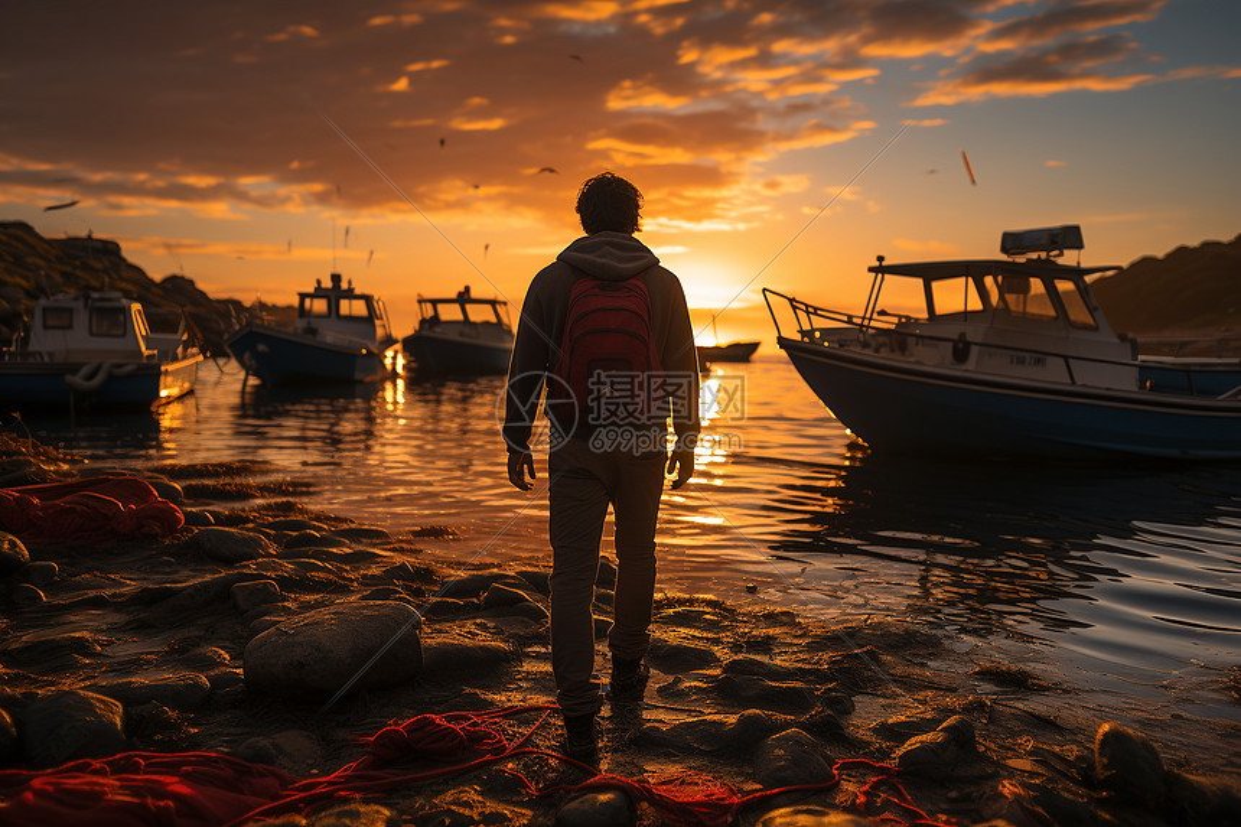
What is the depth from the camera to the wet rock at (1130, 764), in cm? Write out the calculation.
Opposite edges: (1102, 723), (1157, 807)
Actual size parallel to the image plane ~ 38.8 cm
Size in the image = sqrt((1157 - 1102)**2 + (807 - 723)**2) = 100 px
Focal length ~ 740 px
Distance = focal length * actual size / size in the image = 740 * 38.8 / 100 = 287.1 cm
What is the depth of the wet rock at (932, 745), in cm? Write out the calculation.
Opposite edges: (898, 768), (974, 728)
Actual size parallel to the image plane ~ 35.9 cm
Size in the image = sqrt((974 - 898)**2 + (768 - 728)**2) = 86 px
Distance = focal length * actual size / size in the image = 740 * 35.9 / 86 = 308.9 cm
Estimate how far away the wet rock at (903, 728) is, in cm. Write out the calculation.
Opposite edges: (870, 729), (938, 725)
Actual size parallel to the image plane ~ 31.5 cm
Size in the image = sqrt((938 - 870)**2 + (729 - 725)**2) = 68 px
Distance = focal length * actual size / size in the image = 740 * 31.5 / 68 = 342.8 cm
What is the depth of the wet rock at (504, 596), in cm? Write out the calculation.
Opposite edges: (481, 603), (532, 598)
Actual size parallel to the image plane ~ 35.2 cm
Size in the image = sqrt((532 - 481)**2 + (603 - 598)**2) = 51 px
Distance = focal length * actual size / size in the image = 740 * 35.2 / 51 = 510.7 cm
